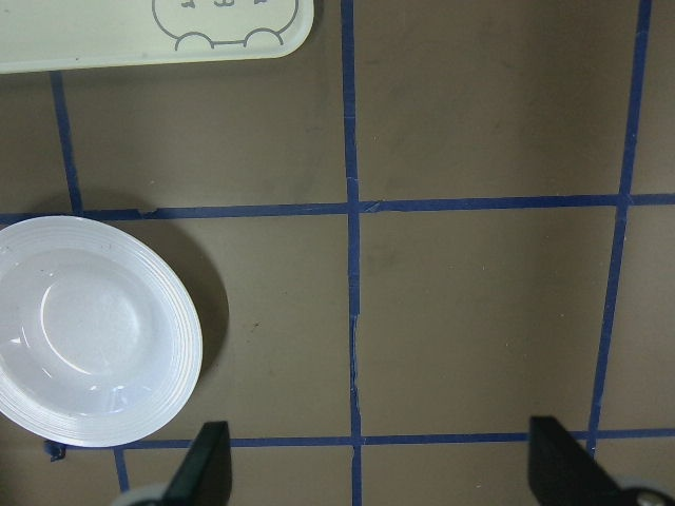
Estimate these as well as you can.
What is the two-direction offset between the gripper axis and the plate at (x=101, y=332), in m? 0.236 metres to the left and 0.044 metres down
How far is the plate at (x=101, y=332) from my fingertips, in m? 0.381 metres
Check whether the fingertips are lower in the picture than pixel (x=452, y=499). no
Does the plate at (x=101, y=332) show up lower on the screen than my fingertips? no
